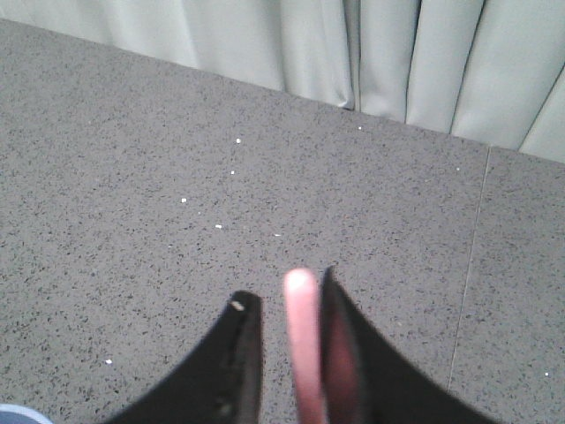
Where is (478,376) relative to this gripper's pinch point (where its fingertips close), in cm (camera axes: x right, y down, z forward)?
(13.2, 8.7, 18.1)

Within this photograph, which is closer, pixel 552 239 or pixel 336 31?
pixel 552 239

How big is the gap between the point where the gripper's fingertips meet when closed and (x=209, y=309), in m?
0.22

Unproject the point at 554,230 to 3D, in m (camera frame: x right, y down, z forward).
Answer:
(0.241, 0.026, 0.385)

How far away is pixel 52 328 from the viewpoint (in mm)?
316

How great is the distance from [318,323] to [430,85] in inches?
15.57

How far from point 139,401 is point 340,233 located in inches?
12.61

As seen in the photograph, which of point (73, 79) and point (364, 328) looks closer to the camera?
point (364, 328)

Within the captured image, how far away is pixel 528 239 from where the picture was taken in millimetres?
378

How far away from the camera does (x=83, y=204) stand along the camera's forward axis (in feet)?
1.30

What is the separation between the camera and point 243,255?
36.1 centimetres

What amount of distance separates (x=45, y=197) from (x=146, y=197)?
0.09 m

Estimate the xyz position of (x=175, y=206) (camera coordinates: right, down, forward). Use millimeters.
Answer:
(-95, 4, 397)

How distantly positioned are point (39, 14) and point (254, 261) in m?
0.49

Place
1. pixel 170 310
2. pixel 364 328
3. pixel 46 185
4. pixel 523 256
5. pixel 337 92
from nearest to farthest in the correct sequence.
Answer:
pixel 364 328, pixel 170 310, pixel 523 256, pixel 46 185, pixel 337 92

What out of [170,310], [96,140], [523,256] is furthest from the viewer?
[96,140]

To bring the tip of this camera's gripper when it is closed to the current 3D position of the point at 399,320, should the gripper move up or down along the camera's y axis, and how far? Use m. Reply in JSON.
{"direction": "down", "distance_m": 0.056}

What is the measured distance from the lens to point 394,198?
40.8cm

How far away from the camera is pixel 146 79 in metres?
0.53

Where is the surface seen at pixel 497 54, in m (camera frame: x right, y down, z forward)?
(0.196, -0.132, 0.394)

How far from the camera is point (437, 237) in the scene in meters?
0.38

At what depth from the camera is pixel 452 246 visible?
0.37 m

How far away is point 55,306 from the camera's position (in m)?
0.33

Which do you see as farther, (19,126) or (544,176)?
(19,126)

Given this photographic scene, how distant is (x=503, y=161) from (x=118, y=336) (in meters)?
0.39

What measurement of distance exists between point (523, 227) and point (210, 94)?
0.36m

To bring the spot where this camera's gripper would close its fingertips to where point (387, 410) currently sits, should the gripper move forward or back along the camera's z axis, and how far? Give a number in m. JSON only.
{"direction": "back", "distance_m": 0.054}
